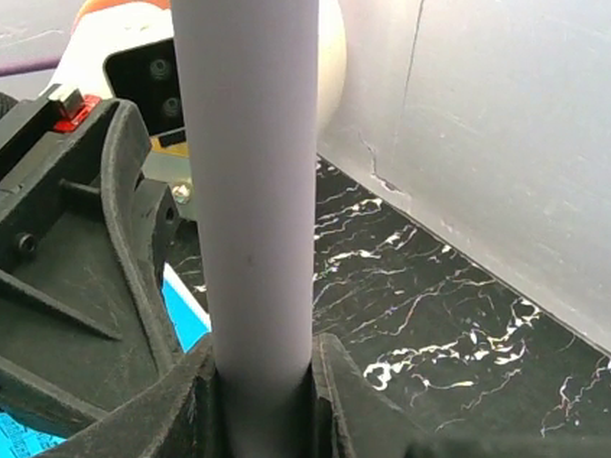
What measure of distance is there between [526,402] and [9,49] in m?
0.712

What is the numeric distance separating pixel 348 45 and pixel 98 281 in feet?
1.935

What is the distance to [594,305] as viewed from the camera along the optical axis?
1.836 feet

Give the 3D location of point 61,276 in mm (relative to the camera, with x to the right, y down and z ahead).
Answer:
(-73, 14, 185)

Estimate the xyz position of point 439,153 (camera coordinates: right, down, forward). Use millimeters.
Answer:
(139, -77, 658)

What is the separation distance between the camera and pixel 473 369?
52.6 cm

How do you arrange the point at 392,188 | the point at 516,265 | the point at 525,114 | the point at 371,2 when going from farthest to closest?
the point at 392,188
the point at 371,2
the point at 516,265
the point at 525,114

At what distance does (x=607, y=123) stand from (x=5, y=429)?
0.530 metres

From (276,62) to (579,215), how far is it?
0.529m

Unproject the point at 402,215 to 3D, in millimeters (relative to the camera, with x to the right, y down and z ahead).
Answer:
(107, -13, 697)

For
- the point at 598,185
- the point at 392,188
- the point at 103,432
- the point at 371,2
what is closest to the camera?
the point at 103,432

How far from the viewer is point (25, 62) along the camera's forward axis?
79.7 cm

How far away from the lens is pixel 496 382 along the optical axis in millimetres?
515

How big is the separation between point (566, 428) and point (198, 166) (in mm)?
476

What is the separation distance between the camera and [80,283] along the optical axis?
0.182 meters

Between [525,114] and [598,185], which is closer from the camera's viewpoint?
[598,185]

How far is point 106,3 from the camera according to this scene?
538 millimetres

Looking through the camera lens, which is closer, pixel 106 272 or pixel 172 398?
pixel 172 398

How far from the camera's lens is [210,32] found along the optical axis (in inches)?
3.05

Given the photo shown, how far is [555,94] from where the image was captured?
1.756 feet

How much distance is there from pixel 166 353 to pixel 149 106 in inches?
4.94

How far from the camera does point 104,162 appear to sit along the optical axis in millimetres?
200

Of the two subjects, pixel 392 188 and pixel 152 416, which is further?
pixel 392 188
